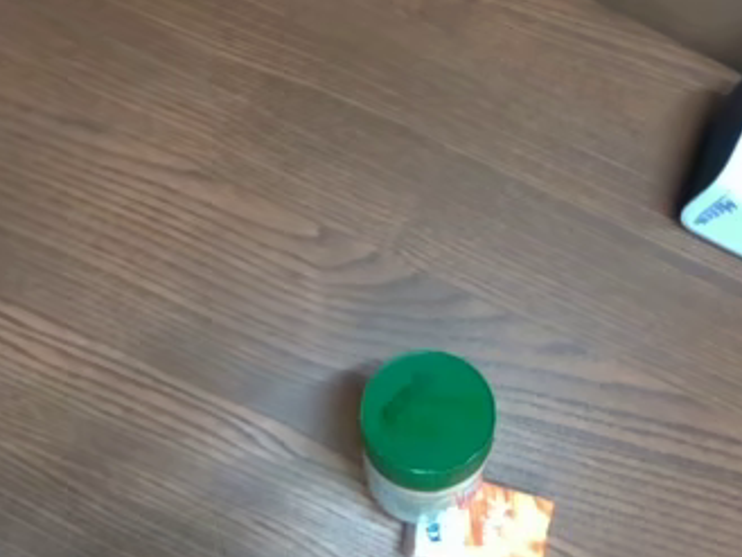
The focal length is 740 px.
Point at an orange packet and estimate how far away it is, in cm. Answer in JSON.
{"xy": [479, 542], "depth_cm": 40.4}
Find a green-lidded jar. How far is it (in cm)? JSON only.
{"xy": [429, 402], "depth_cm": 35.5}
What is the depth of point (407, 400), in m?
0.356
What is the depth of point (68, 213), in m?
0.435
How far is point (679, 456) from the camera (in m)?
0.466
